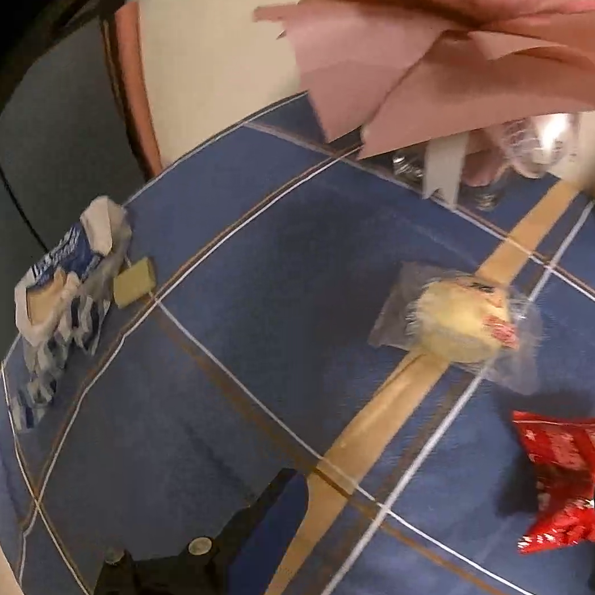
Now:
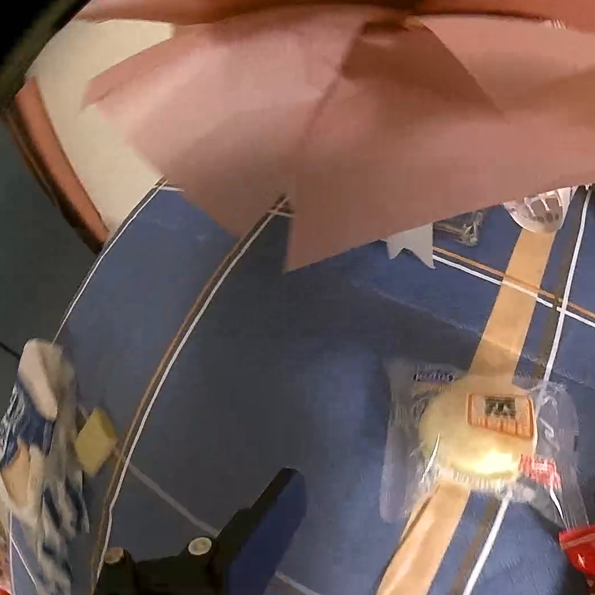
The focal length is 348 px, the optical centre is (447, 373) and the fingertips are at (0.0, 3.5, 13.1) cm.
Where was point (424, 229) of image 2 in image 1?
[453, 180]
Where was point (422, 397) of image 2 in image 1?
[422, 286]
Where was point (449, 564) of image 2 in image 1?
[411, 426]
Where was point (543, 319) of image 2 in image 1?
[532, 270]
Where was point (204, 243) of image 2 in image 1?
[275, 167]
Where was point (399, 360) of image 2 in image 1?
[412, 263]
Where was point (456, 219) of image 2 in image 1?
[481, 186]
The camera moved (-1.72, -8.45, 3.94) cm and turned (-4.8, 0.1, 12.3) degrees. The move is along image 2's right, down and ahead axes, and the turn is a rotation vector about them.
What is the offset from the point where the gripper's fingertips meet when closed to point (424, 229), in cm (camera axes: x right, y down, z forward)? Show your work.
In image 1: (453, 180)
Lens distortion: too large to triangulate
Estimated depth ≈ 17.6 cm
Right of the camera ≈ -1.3 cm
Down from the camera ≈ -7.8 cm
From the fingertips = (right, down, depth) - fingertips = (-1.3, -7.8, 17.6) - (0.0, 3.5, 13.1) = (-1.3, -11.3, 4.5) cm
Would the fingertips close on that exact spot? no
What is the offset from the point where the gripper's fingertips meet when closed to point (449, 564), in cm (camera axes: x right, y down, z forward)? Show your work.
In image 1: (411, 426)
Lens distortion: too large to triangulate
Estimated depth ≈ 16.6 cm
Right of the camera ≈ 0.1 cm
Down from the camera ≈ 10.3 cm
From the fingertips = (right, down, depth) - fingertips = (0.1, 10.3, 16.6) - (0.0, 3.5, 13.1) = (0.1, 6.8, 3.5) cm
Would the fingertips close on that exact spot? no
